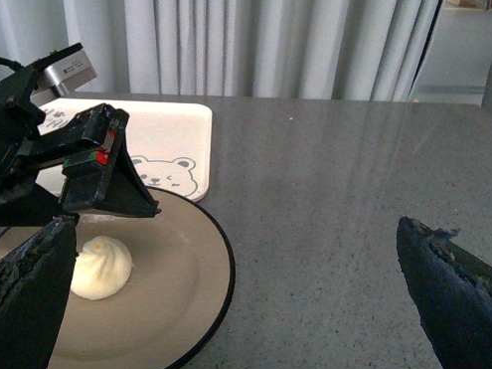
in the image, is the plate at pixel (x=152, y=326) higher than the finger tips no
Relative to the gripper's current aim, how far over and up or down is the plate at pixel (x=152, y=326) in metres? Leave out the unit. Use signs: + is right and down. (-0.044, 0.225)
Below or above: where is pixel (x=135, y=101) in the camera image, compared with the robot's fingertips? above
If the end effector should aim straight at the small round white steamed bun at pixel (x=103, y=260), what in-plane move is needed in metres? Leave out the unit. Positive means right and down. (-0.087, 0.187)
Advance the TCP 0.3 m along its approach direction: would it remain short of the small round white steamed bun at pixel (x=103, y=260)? no
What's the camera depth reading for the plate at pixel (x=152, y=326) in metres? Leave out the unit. 0.323
